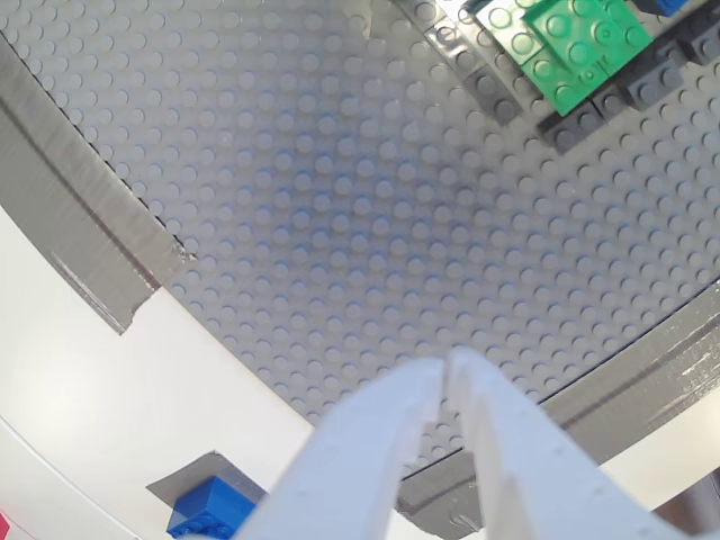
the blue Lego brick near 207,507 depth (centimeters) = 21.1
the green brick near 574,46 depth (centimeters) = 13.1
the surface at 397,210 z-depth (centimeters) = 17.7
the surface at 672,254 depth from viewpoint (centimeters) = 18.1
range the green brick near 574,46 to the blue Lego brick near 207,507 (centimeters) = 20.5
